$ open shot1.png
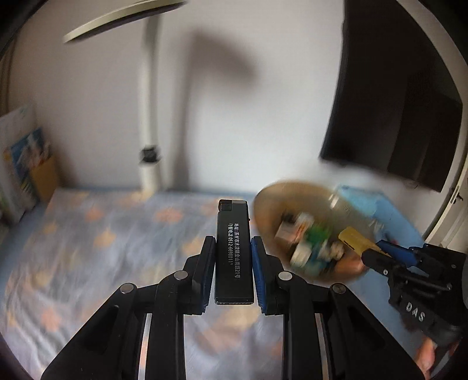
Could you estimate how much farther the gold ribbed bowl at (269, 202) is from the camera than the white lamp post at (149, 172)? 57 millimeters.
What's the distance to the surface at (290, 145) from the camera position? Close to 397 millimeters.
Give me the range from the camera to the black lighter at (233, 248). 112 millimeters from the camera.
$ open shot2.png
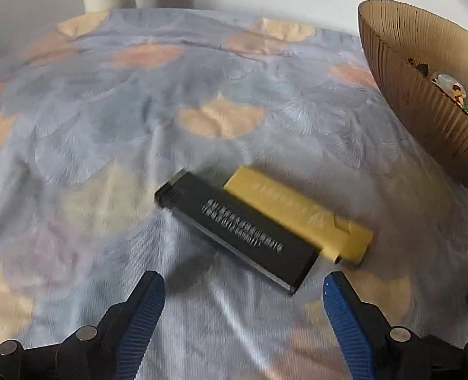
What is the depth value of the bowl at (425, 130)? That's 136 millimeters.
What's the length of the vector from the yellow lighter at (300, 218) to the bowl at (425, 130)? About 90 millimeters apart.
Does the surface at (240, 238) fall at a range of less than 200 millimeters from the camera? yes
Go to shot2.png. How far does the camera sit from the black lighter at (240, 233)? The black lighter at (240, 233) sits about 127 millimeters away.
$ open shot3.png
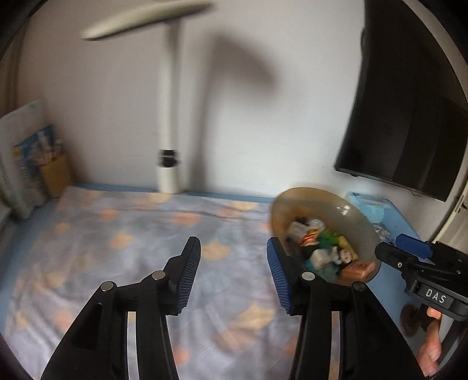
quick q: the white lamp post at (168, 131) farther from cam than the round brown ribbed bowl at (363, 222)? no
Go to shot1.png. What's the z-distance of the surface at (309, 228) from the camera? Estimated at 348 millimeters.
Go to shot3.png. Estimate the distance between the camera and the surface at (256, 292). About 256 millimeters from the camera.
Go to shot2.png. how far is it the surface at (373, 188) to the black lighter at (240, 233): About 87 millimeters, straight-line.
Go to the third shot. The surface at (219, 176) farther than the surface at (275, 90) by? 116 millimeters behind.
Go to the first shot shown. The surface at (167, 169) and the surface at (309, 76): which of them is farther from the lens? The surface at (167, 169), I'd say.
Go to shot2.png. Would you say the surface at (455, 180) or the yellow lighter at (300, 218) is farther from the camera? The surface at (455, 180) is the farther one.
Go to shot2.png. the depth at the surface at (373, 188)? It's 157 millimeters away.
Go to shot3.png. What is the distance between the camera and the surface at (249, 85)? Its depth is about 313 millimeters.
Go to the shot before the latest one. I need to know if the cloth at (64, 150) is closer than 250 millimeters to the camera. yes
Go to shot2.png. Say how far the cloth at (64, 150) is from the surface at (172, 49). approx 115 millimeters
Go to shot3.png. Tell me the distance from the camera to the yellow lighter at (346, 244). 325 millimeters or so.
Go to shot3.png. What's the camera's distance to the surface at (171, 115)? The camera is 272 millimeters from the surface at (171, 115).
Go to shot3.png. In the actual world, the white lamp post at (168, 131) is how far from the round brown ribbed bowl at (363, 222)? About 456 millimeters.
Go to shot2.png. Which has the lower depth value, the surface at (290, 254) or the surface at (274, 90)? Should be the surface at (290, 254).
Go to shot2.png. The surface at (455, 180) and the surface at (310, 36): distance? Just about 186 millimeters.
